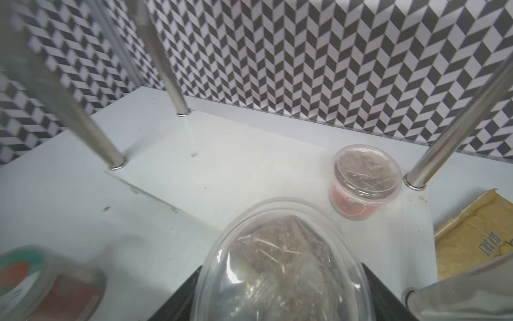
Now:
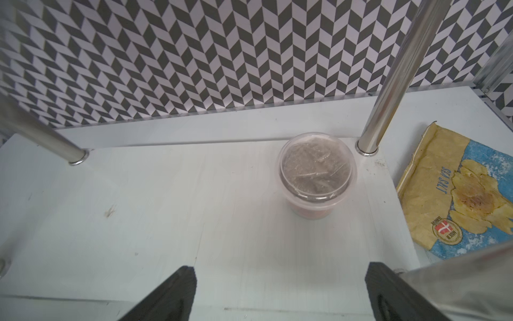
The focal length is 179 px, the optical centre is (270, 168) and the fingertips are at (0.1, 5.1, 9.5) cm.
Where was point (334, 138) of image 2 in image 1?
[388, 157]
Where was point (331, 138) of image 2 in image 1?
[385, 156]
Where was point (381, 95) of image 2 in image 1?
[440, 138]
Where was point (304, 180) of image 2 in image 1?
[354, 178]
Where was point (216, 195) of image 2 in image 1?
[272, 171]
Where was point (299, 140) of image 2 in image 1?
[356, 148]
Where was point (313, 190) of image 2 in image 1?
[359, 186]
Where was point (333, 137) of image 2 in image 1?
[387, 156]
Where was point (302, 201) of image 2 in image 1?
[347, 190]
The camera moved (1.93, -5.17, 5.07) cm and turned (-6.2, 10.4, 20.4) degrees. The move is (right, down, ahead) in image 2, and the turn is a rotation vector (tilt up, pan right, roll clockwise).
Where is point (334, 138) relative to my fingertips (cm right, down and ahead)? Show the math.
Match in image 1: (388, 157)
Lens distortion: small
Without the rotation = (388, 157) rotated by (6.2, -10.4, -20.4) degrees = (335, 107)
Disparity in y = 107 − 138 = -31 px
Pixels from centre = 107 − 168 = -61 px
Depth = (focal length × move down − pixels from centre × move ahead) ÷ disparity = (179 × (-5.17) − (-61) × 5.07) ÷ (-31) = (-925.43 − (-309.27)) ÷ (-31) = -616.16 ÷ (-31) = 19.9 cm
Right of the camera = (x − centre x) × depth ÷ focal length = (334 − 270) × 19.9 ÷ 179 = 7.1 cm
Down from the camera = (y − centre y) × depth ÷ focal length = (138 − 168) × 19.9 ÷ 179 = -3.3 cm
Offset = (right, down, depth) − fingertips = (7.1, -3.3, 19.9) − (0.1, 5.1, 9.5) = (7.0, -8.4, 10.4) cm
Would closing now pinch that exact spot? no
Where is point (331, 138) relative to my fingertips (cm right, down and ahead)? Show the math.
Match in image 1: (385, 156)
Lens distortion: small
Without the rotation = (385, 156) rotated by (6.2, -10.4, -20.4) degrees = (333, 107)
Disparity in y = 107 − 138 = -31 px
Pixels from centre = 107 − 168 = -61 px
Depth = (focal length × move down − pixels from centre × move ahead) ÷ disparity = (179 × (-5.17) − (-61) × 5.07) ÷ (-31) = (-925.43 − (-309.27)) ÷ (-31) = -616.16 ÷ (-31) = 19.9 cm
Right of the camera ≈ 6.8 cm
Down from the camera ≈ -3.1 cm
Offset = (right, down, depth) − fingertips = (6.8, -3.1, 19.9) − (0.1, 5.1, 9.5) = (6.7, -8.2, 10.4) cm
Would closing now pinch that exact spot? no
